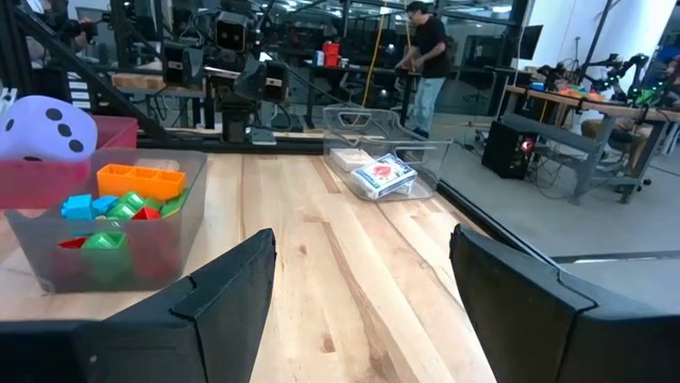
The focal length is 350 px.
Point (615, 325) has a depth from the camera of 2in.
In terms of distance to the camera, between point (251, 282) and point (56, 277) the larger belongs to point (56, 277).
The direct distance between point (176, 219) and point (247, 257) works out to 11in.
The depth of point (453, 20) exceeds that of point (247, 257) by 177in.
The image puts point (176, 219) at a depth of 13in.
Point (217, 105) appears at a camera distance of 27in.
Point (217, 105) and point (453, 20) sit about 187in from each other.
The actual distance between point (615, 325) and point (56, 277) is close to 16in.
